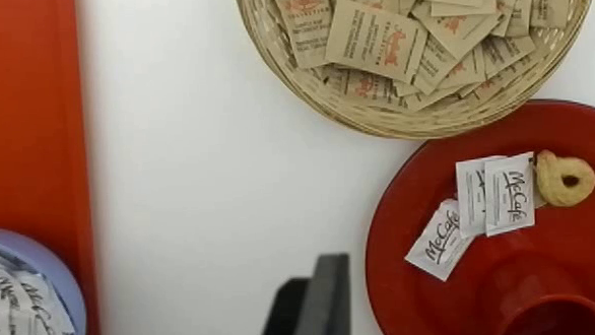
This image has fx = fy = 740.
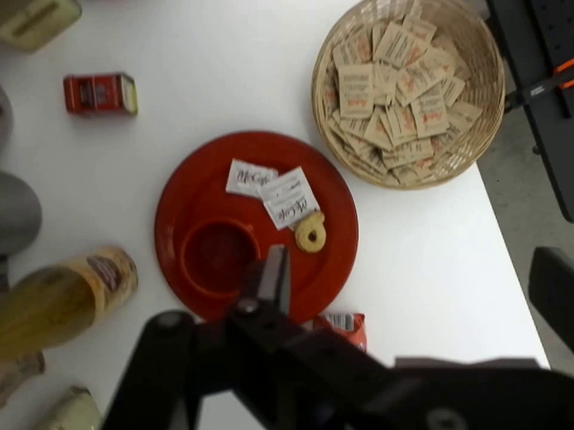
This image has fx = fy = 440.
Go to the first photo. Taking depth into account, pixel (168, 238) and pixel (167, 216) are 2 centimeters apart.
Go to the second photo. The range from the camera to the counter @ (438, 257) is 59 centimeters.
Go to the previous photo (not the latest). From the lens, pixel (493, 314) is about 56 centimeters away.
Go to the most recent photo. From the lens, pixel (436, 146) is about 55 centimeters away.
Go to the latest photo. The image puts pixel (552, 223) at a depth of 147 centimeters.
